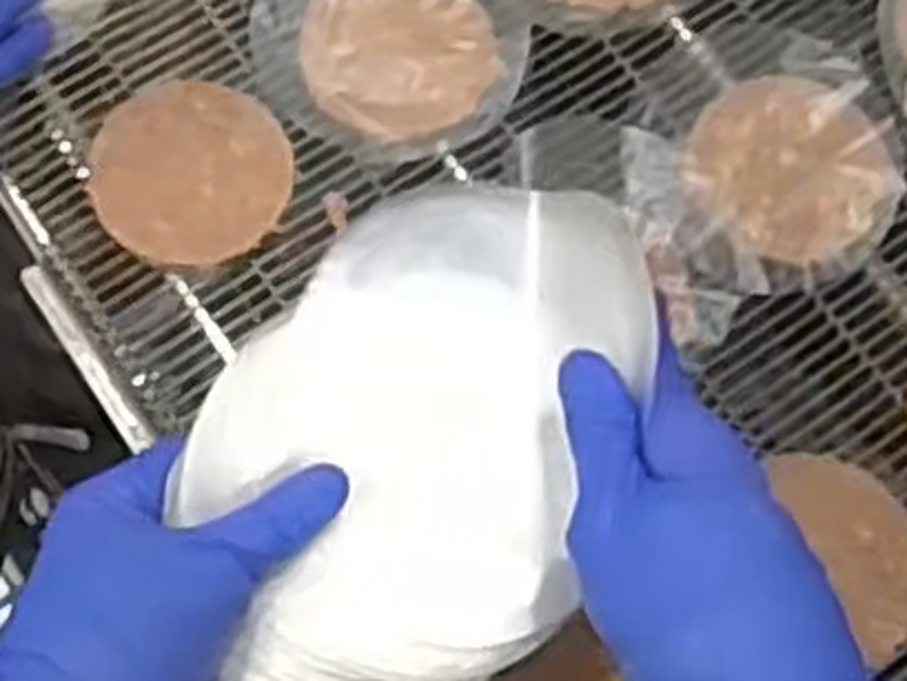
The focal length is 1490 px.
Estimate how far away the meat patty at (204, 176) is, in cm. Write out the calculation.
Opposite edges: (87, 176), (296, 176)
True size ≈ 8.9 cm
Size in the image = 296 - 87 = 209 px
Distance = focal length × true size / size in the image = 1490 × 8.9 / 209 = 63.4 cm
